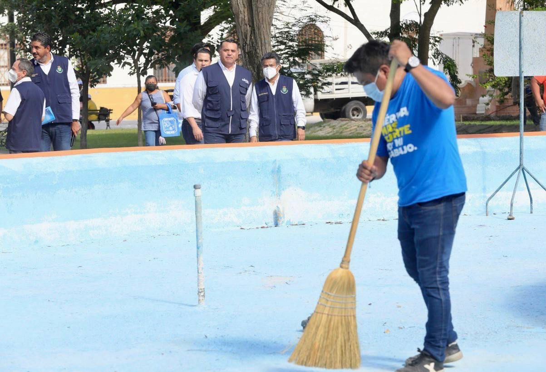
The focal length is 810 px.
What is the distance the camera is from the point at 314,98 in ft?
97.1

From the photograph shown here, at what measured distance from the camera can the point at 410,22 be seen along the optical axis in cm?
2202

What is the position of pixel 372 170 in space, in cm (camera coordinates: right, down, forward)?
(50, -8, 403)

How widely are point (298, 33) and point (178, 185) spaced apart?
1006 cm

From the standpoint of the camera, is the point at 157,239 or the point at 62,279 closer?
the point at 62,279

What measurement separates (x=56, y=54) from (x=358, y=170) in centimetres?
1707

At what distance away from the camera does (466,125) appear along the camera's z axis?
73.0ft

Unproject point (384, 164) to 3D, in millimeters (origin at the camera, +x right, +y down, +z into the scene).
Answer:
(586, -112, 4277)

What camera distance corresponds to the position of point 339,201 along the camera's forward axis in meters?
9.02

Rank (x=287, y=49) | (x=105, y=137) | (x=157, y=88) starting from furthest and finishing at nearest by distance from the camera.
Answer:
1. (x=105, y=137)
2. (x=287, y=49)
3. (x=157, y=88)

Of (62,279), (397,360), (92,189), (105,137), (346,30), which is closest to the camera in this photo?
(397,360)

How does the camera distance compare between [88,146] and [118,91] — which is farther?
[118,91]

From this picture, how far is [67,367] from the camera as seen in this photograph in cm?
431

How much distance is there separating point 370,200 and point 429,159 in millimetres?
5246

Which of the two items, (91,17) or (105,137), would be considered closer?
(91,17)

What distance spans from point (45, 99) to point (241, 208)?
247 centimetres

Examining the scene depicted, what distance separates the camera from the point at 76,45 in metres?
17.9

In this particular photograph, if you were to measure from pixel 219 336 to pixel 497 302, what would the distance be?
1.99 meters

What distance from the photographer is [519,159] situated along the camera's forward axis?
9.66 metres

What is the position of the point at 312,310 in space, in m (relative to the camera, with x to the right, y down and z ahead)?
(0.26, 0.82, 5.39)

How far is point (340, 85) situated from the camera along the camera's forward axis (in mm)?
29953

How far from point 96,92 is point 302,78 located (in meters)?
25.4

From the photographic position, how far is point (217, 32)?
18.6 meters
